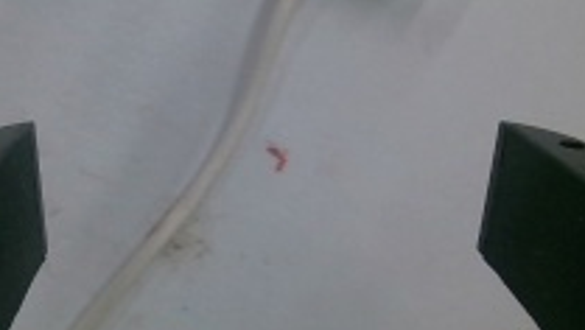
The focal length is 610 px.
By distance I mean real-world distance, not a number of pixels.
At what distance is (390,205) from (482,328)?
0.228 feet

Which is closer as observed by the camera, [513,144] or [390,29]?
[513,144]

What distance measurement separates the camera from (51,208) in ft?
0.79

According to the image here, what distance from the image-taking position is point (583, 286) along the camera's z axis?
90 mm

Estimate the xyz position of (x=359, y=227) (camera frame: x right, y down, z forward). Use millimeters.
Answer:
(27, 26, 260)

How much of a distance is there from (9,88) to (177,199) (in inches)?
3.19

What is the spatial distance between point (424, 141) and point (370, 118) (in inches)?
0.95

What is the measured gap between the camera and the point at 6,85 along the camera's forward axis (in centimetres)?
22.9

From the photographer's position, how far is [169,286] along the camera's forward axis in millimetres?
253

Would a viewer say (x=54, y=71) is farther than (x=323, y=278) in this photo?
No

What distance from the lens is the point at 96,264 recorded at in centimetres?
24.7

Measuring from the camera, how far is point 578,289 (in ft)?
0.30

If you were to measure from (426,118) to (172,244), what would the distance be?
0.12 meters

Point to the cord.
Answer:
[225,152]

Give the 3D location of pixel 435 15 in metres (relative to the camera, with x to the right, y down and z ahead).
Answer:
(0.056, -0.060, 0.250)

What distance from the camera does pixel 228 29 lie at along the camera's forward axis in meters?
0.24

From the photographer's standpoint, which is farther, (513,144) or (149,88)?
(149,88)

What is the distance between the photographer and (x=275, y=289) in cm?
26.0
